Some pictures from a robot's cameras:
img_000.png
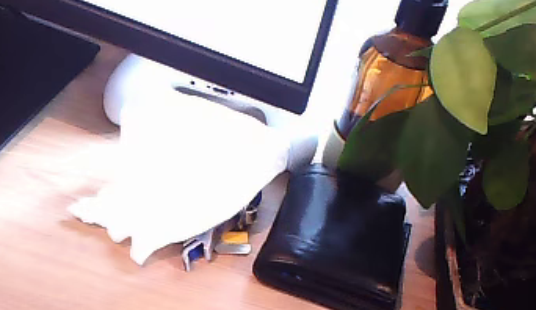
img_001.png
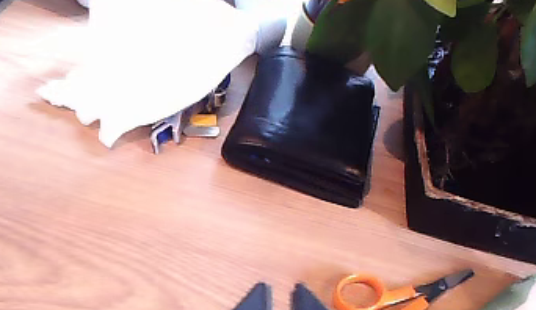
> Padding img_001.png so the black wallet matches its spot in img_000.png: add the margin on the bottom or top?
top
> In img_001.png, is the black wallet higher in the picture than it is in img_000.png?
yes
